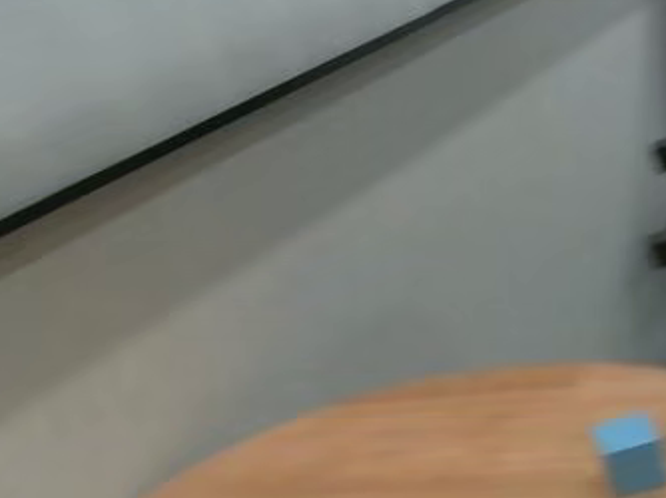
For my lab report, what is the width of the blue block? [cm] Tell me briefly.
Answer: Probably around 3.2 cm.
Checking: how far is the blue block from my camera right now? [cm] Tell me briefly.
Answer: 41.5 cm from the camera.
